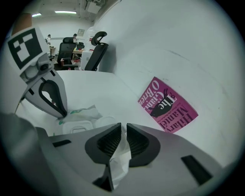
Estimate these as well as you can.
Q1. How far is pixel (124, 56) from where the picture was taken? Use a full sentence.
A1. Along the camera's viewing axis, pixel (124, 56) is 17 inches out.

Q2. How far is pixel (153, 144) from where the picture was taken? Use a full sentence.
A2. Along the camera's viewing axis, pixel (153, 144) is 2 inches out.

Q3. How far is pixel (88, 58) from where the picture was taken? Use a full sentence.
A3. Along the camera's viewing axis, pixel (88, 58) is 36 inches out.

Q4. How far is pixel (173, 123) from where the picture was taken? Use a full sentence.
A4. Along the camera's viewing axis, pixel (173, 123) is 8 inches out.

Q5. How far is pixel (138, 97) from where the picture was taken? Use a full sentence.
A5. Along the camera's viewing axis, pixel (138, 97) is 14 inches out.

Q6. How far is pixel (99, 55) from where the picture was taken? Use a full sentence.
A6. Along the camera's viewing axis, pixel (99, 55) is 18 inches out.

